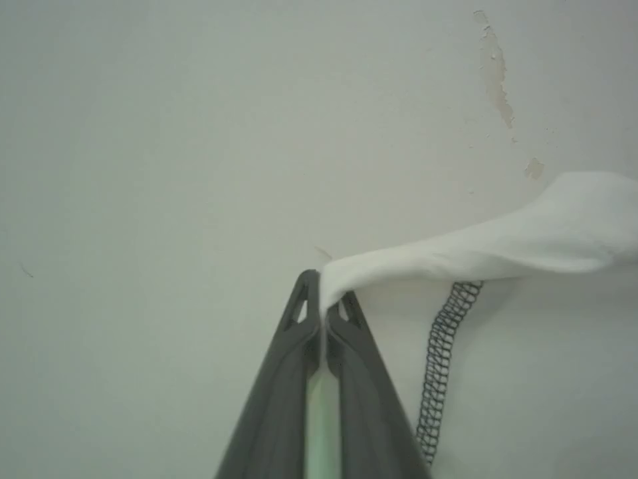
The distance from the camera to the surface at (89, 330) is 0.175 meters.
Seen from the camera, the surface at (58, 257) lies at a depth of 0.174 meters.
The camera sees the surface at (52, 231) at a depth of 0.173 meters.
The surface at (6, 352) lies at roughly 0.233 meters from the camera.
